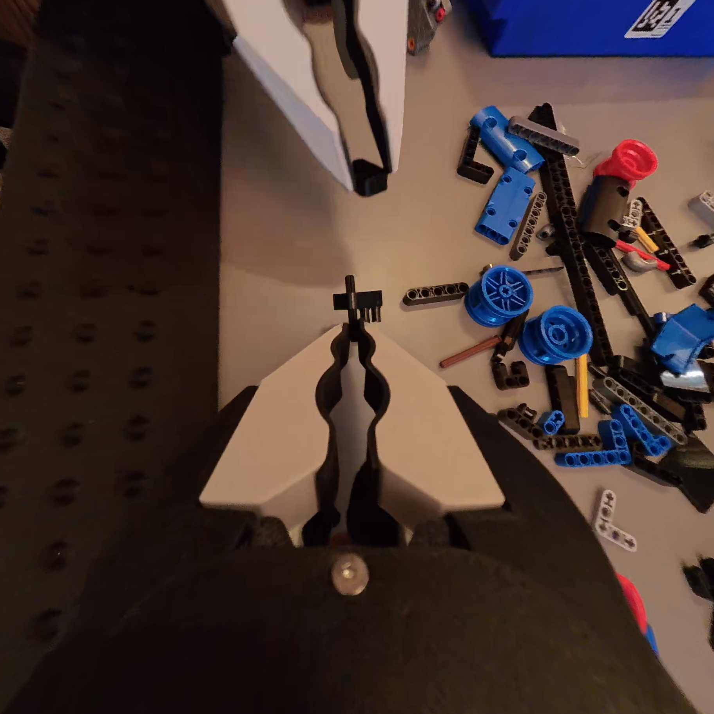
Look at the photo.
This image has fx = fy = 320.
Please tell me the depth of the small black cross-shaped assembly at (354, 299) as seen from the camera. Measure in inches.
5.9
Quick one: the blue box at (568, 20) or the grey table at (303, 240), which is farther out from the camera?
blue box
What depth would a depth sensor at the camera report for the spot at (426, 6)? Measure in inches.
8.6
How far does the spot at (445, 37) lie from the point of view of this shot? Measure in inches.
10.1
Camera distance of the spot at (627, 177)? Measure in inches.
8.7
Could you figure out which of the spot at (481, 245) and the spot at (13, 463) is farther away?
spot at (481, 245)
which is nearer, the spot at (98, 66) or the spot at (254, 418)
spot at (254, 418)
